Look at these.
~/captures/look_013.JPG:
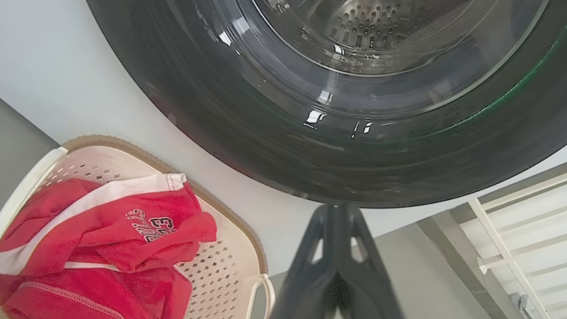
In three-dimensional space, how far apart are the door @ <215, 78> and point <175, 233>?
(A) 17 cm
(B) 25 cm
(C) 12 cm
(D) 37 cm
(A)
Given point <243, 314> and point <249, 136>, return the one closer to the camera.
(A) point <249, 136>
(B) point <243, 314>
(A)
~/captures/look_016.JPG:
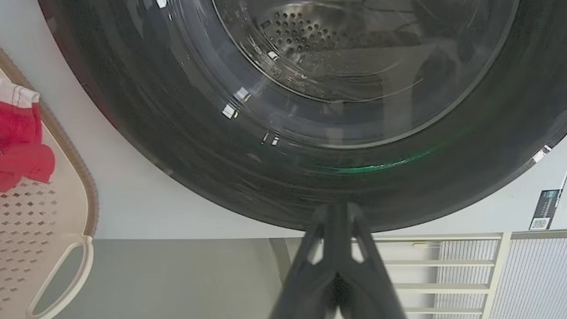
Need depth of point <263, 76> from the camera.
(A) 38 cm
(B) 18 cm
(A)
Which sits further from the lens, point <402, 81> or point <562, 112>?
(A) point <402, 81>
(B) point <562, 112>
(A)
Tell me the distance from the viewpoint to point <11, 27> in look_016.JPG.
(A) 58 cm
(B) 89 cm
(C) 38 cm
(C)
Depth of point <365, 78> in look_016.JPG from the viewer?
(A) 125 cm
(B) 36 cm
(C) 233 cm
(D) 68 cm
(B)
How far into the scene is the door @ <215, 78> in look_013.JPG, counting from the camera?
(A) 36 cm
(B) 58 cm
(A)
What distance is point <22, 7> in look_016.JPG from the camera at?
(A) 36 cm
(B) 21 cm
(A)
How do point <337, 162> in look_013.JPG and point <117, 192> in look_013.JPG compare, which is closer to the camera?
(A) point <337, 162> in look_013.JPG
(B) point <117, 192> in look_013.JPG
(A)
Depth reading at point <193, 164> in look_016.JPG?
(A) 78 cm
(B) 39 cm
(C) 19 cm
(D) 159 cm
(B)
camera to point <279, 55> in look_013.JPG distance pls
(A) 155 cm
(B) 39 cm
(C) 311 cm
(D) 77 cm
(B)
